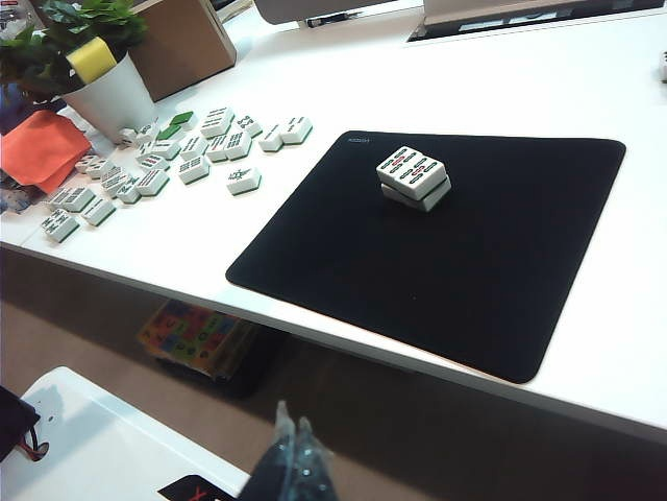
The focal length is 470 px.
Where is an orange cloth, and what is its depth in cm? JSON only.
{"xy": [43, 150], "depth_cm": 93.1}
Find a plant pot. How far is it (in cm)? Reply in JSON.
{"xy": [117, 103], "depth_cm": 93.4}
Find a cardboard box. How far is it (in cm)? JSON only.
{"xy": [186, 47], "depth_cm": 103.0}
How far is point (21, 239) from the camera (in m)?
0.862
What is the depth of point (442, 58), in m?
0.738
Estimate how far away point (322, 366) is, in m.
1.322
